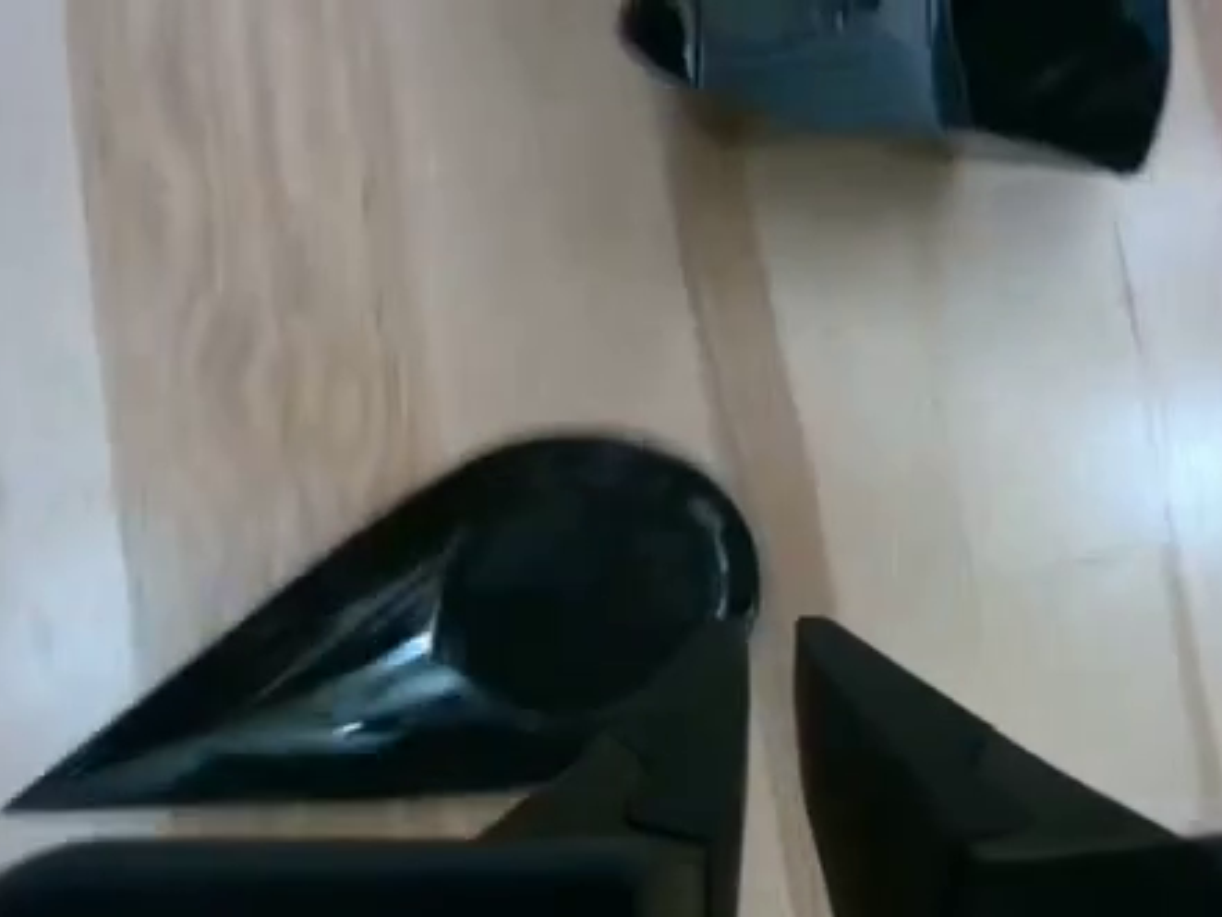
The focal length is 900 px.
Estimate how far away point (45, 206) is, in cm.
13.0
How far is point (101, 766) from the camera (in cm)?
12.2
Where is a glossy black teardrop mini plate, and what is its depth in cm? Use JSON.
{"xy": [430, 669], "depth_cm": 13.2}
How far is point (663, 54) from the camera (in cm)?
11.9
